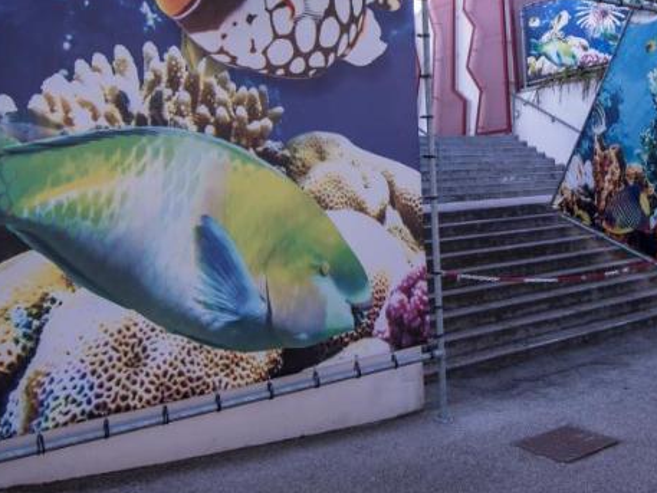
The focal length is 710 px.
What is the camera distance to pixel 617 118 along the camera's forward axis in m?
9.39

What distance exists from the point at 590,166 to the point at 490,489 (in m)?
6.80

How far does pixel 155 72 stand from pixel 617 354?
5196 mm

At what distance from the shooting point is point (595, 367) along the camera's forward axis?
22.3 ft

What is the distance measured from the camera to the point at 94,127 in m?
4.89

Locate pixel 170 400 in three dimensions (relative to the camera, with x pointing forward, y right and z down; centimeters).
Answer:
(526, -91, 93)

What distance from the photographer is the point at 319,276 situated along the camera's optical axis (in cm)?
554

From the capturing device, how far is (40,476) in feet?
17.5

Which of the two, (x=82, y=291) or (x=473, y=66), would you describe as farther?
(x=473, y=66)

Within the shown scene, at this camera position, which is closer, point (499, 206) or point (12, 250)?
point (12, 250)

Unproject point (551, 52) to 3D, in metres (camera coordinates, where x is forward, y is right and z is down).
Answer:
(14.66, 4.93, -4.28)

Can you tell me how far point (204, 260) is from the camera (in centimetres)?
518

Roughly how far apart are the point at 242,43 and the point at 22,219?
1.71 metres

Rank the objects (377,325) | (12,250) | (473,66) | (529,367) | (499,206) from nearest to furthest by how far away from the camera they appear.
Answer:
(12,250), (377,325), (529,367), (499,206), (473,66)

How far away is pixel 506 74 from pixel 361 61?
1133cm

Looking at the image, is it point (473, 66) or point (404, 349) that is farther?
point (473, 66)

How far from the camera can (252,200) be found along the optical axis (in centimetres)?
528

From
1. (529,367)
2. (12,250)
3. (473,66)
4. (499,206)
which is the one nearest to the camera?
(12,250)

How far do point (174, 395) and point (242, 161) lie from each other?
1569mm

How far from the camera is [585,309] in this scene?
26.4 ft

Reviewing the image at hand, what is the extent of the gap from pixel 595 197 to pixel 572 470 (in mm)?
6210

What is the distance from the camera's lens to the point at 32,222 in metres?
4.82

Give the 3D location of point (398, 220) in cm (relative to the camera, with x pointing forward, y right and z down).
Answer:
(578, 61, -23)
